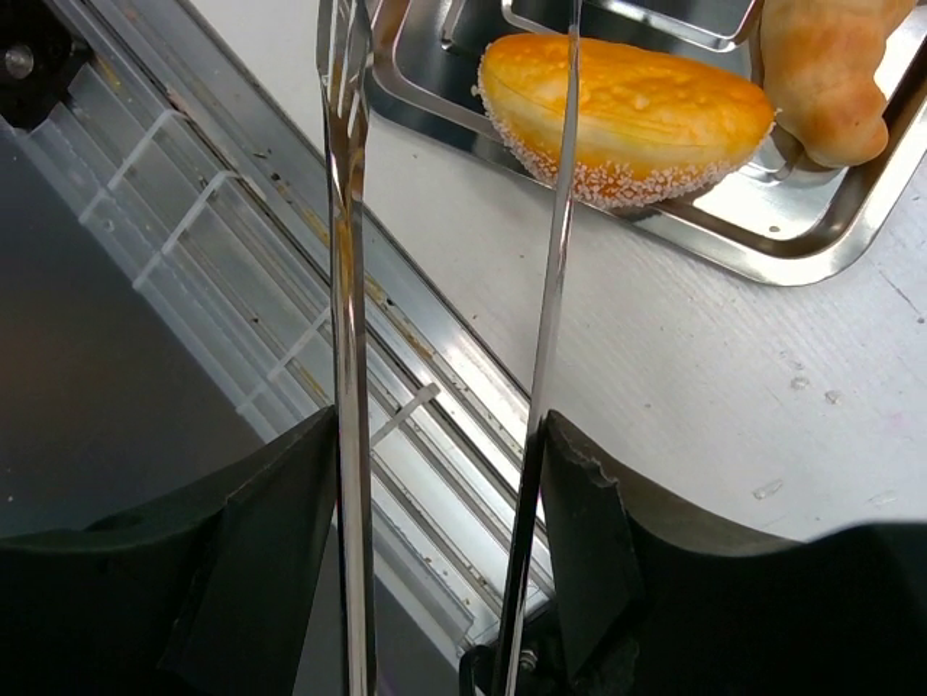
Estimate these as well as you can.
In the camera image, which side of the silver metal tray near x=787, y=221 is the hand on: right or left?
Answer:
left
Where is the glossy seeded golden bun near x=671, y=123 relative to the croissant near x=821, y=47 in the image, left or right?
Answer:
left
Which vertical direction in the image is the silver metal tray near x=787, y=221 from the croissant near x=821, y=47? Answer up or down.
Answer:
down
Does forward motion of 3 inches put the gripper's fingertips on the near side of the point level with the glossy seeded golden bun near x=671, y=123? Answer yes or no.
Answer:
yes
